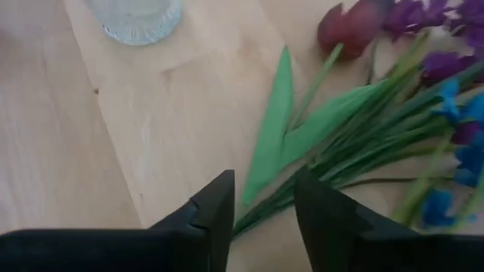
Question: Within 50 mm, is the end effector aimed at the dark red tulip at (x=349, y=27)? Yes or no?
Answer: no

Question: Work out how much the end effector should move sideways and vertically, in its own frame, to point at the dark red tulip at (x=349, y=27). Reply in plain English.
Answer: You'd move 56 mm right and 67 mm up.

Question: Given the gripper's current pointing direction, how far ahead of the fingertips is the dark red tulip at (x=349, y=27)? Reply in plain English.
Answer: 70 mm in the pointing direction.

